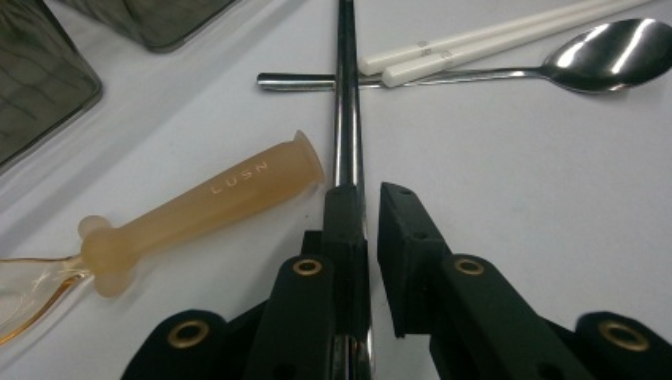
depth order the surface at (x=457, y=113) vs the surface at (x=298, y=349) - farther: The surface at (x=457, y=113)
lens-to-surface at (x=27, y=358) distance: 0.102m
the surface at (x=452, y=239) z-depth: 0.125m
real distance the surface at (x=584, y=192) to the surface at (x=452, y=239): 0.061m
